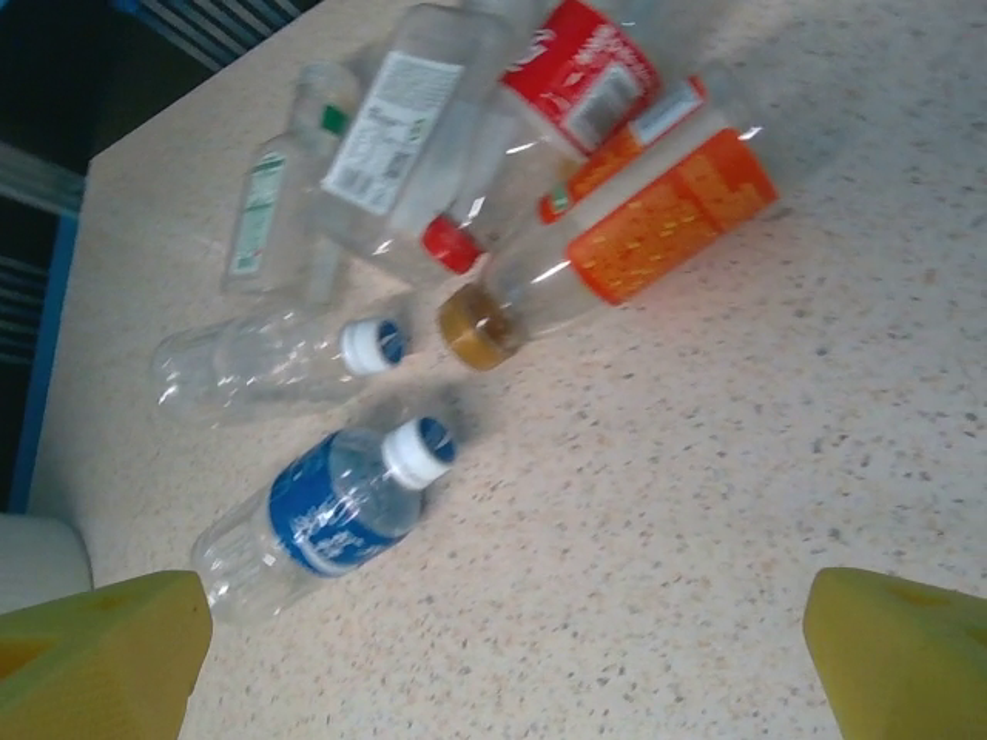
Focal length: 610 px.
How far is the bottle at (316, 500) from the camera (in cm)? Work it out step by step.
Actual span ≈ 5.9 cm
Endpoints: (294, 463), (357, 567)
Span in pixels = √((357 − 294)² + (567 − 463)²) = 122 px
Depth = focal length × actual span ÷ span in pixels = 610 × 5.9 ÷ 122 = 29.5 cm
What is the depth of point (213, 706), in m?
0.381
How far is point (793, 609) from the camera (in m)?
0.217
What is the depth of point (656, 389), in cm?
26.3
